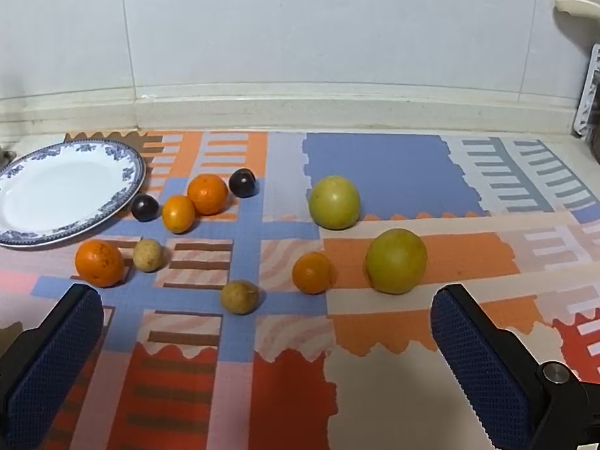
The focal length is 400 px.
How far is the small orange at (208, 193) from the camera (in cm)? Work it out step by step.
Real span ≈ 4.1 cm
Endpoints: (198, 175), (220, 212)
Apparent span = √((220 − 198)² + (212 − 175)²) = 43 px
Depth = focal length × real span ÷ apparent span = 400 × 4.1 ÷ 43 = 38.1 cm
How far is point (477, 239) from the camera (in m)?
0.343
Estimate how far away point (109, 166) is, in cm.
46.3
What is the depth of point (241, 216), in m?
0.386
